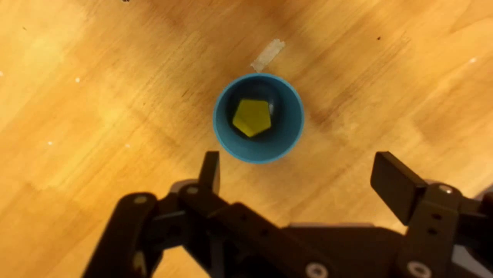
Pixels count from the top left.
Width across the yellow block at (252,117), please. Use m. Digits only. 0.040
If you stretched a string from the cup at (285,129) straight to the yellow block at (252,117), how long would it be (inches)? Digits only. 1.7
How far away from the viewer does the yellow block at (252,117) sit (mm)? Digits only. 298
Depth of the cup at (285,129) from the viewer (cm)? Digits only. 27.2
